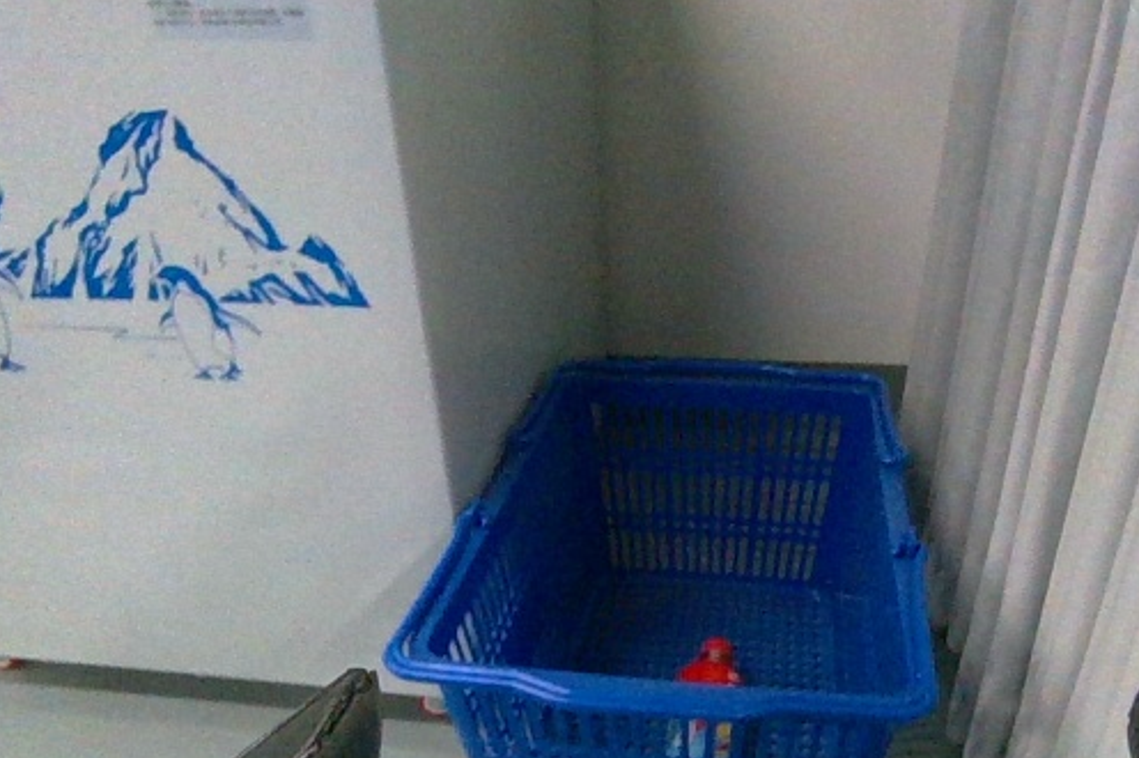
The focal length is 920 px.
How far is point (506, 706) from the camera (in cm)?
61.7
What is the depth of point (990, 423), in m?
0.762
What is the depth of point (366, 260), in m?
0.592
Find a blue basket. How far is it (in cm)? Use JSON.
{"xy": [669, 506], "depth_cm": 97.8}
